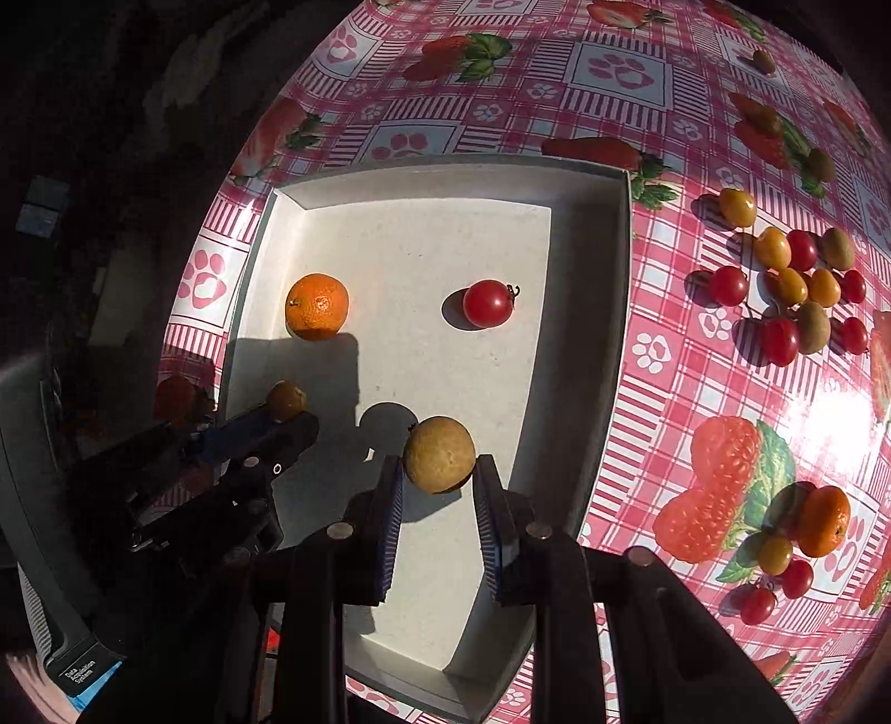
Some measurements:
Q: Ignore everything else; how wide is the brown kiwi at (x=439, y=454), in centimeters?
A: 2.4 centimeters
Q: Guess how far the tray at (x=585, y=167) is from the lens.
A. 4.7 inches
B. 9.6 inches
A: A
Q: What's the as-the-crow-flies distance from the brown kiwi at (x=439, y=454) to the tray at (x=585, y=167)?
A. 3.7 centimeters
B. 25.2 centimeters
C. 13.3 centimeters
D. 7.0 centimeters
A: C
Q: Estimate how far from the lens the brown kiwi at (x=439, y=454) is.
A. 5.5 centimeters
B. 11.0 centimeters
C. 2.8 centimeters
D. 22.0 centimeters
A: B
